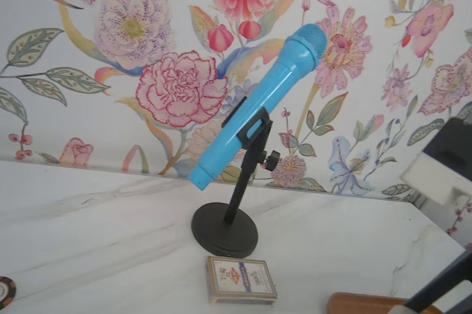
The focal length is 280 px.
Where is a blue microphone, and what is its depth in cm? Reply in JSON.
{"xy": [306, 44], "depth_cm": 32.9}
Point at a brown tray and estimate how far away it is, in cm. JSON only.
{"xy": [348, 307], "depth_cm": 40.7}
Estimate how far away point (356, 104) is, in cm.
61.7
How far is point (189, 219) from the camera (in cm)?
46.5
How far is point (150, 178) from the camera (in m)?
0.53
